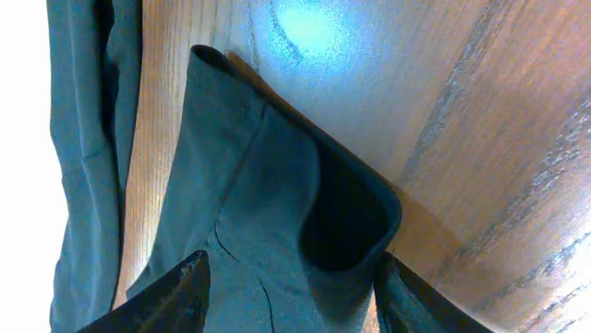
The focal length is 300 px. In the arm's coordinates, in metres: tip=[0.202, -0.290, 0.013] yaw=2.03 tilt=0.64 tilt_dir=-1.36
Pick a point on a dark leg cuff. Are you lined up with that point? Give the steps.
Dark leg cuff: pixel (278, 195)
Spot straight below the gripper: (329, 243)
Gap right in the picture: about -0.025 m
Gap up in the picture: about 0.013 m
Picture right, in the arm's axes = (cos(yaw), sin(yaw)) = (cos(2.03), sin(2.03)) = (-0.443, 0.896)
Picture up, in the arm's axes = (-sin(yaw), cos(yaw)) = (-0.896, -0.443)
Move = gap right * picture right + gap up * picture up = -0.025 * (-0.443, 0.896) + 0.013 * (-0.896, -0.443) = (-0.001, -0.028) m
Goal = tip + move = (0.202, -0.290) + (-0.001, -0.028) = (0.201, -0.318) m
Length of the move = sqrt((-0.001)^2 + (-0.028)^2) = 0.028 m
Lined up (within 0.02 m)? 0.028 >= 0.02, so no
